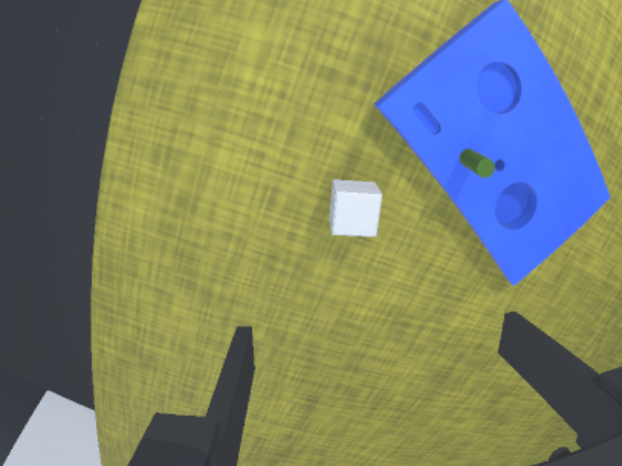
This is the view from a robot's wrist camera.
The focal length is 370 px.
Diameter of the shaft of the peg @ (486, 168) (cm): 1.2 centimeters
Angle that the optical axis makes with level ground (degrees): 66°
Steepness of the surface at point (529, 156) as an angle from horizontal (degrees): 0°
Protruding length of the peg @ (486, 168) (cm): 2.7 centimeters
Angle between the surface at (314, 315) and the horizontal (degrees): 0°
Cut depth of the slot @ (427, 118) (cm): 0.4 centimeters
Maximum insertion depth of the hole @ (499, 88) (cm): 0.8 centimeters
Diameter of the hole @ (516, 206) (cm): 3.7 centimeters
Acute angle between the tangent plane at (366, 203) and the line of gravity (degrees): 89°
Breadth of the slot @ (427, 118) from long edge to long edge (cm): 0.9 centimeters
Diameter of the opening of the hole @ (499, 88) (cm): 3.5 centimeters
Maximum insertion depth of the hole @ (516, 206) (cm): 1.4 centimeters
